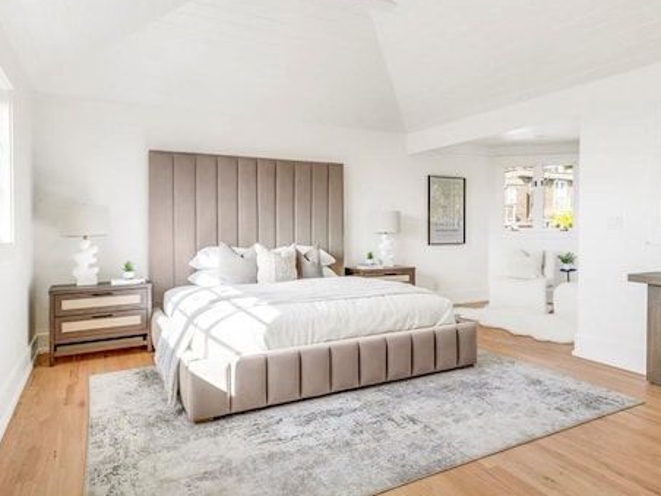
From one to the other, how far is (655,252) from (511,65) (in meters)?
1.97

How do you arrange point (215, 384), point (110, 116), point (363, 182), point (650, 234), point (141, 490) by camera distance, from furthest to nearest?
point (363, 182) > point (110, 116) > point (650, 234) > point (215, 384) > point (141, 490)

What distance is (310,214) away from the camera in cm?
559

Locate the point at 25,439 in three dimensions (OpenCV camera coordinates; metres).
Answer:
(-1.63, 1.03, 2.83)

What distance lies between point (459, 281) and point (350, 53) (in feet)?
12.0

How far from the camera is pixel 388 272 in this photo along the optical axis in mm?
5702

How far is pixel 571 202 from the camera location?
21.6ft

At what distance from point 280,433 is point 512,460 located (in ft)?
4.08

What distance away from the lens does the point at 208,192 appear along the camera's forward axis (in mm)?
5092

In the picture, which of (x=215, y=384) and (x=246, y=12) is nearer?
(x=215, y=384)

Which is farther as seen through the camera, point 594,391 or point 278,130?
point 278,130

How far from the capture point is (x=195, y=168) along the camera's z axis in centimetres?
504

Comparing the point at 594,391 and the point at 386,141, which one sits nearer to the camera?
the point at 594,391

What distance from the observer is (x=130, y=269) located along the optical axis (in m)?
4.75

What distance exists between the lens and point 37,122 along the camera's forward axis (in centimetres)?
461

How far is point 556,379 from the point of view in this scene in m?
3.48

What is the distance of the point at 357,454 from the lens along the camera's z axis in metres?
2.49

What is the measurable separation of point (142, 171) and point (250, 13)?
199 cm

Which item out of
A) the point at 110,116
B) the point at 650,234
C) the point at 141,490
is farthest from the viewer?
the point at 110,116

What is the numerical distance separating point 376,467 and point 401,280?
3.55 metres

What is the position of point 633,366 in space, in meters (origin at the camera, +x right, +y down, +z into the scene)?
(2.40, 0.93, 3.66)

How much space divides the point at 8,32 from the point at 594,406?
4.51m

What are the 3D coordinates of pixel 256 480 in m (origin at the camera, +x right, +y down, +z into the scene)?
(-0.33, 1.05, 2.29)
